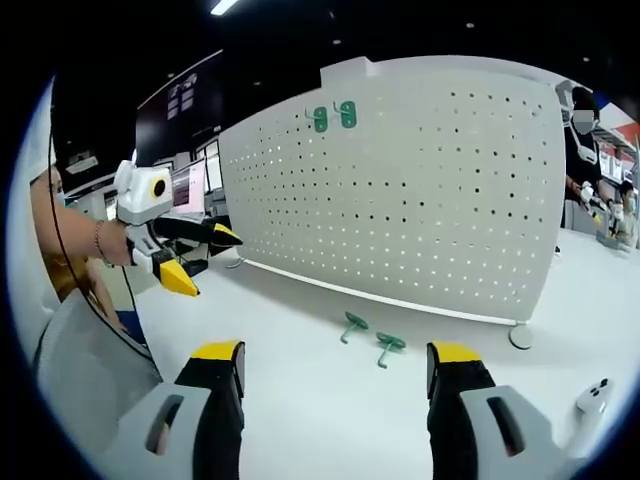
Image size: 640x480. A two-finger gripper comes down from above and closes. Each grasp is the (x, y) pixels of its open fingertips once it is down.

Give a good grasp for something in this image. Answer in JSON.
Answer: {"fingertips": [[368, 356], [404, 336]]}

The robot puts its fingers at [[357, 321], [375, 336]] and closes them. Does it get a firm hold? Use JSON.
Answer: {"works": false, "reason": "finger_hits_object"}

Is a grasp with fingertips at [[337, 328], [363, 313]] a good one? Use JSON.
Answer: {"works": true}

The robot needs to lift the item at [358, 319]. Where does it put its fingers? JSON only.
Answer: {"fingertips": [[346, 332], [365, 316]]}

